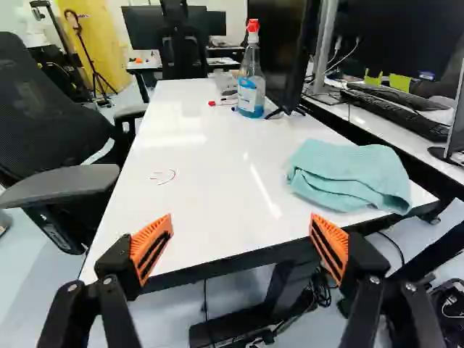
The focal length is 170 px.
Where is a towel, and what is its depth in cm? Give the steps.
Location: (349, 177)
Edge pixels: (287, 172), (409, 182)
Apparent size = √((409 − 287)² + (182 − 172)²) = 122 px
True size ≈ 22.5 cm
Distance = focal length × true size ÷ apparent size = 170 × 22.5 ÷ 122 = 31.4 cm
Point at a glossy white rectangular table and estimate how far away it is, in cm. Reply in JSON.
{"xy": [210, 152], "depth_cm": 44.1}
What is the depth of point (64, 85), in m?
2.855
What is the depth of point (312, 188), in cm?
31.2
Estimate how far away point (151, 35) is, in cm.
153.2
